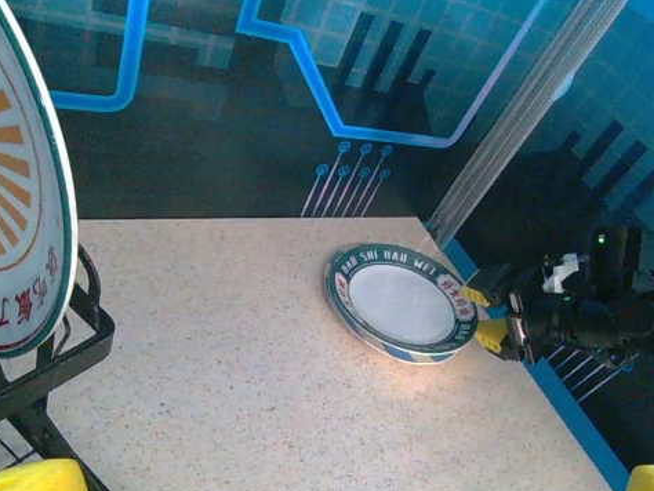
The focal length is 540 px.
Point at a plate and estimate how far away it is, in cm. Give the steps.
Pixel: (395, 295)
Edges: (328, 266), (471, 337)
Size in pixels = √((471 − 328)² + (337 − 266)²) = 160 px
Real size ≈ 21.1 cm
Distance = focal length × real size ÷ size in pixels = 540 × 21.1 ÷ 160 = 71.2 cm
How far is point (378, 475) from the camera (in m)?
0.552
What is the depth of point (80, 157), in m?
0.555
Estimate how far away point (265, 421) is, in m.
0.540
